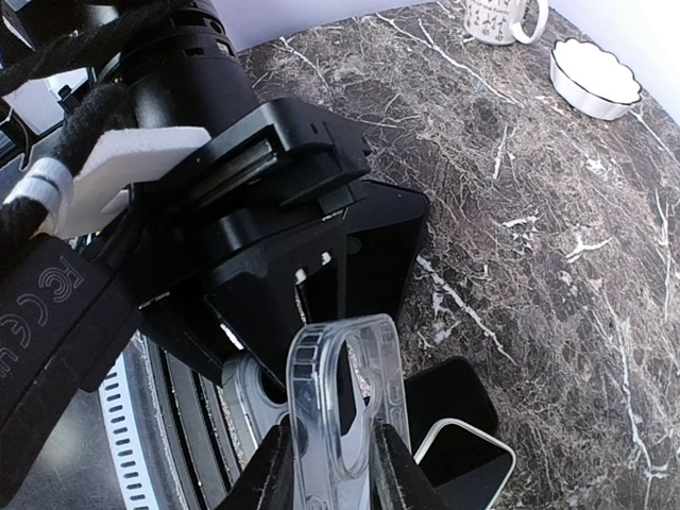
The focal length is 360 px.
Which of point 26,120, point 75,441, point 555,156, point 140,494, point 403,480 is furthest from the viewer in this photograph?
point 26,120

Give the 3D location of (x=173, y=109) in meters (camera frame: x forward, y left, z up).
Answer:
(0.091, 0.045, 0.042)

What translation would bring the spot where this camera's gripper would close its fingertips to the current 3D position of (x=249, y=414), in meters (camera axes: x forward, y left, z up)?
(0.003, 0.024, 0.006)

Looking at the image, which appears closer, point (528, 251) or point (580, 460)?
point (580, 460)

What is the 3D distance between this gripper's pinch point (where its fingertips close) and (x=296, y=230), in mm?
61

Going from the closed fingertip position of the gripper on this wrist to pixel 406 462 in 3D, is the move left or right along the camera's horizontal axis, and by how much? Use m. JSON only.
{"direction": "right", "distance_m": 0.017}

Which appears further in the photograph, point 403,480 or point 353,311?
point 353,311

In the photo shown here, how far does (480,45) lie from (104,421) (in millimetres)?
661

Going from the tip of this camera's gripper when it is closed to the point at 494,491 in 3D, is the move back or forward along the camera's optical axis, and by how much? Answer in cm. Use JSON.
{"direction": "forward", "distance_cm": 11.9}

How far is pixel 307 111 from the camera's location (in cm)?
8.2

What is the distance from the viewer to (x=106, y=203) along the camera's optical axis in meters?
0.077

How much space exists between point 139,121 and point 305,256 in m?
0.065

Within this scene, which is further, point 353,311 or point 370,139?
point 370,139

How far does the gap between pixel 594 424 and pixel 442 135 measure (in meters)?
0.327

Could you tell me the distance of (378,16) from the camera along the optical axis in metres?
0.494

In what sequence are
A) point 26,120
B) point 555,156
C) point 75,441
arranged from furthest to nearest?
1. point 26,120
2. point 555,156
3. point 75,441

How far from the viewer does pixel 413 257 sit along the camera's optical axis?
1.018ft

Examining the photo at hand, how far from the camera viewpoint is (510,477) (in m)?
0.228

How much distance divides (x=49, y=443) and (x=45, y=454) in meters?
0.016

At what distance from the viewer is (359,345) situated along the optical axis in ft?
0.334

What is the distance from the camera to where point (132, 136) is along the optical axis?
0.065 m

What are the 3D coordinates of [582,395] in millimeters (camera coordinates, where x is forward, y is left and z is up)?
(245, -217, -120)

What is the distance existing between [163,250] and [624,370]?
0.365 meters

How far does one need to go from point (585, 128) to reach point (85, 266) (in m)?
0.503

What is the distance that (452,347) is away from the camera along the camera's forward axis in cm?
28.1

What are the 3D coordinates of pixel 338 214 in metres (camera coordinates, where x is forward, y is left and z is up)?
(0.129, -0.003, 0.015)

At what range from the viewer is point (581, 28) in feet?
1.555
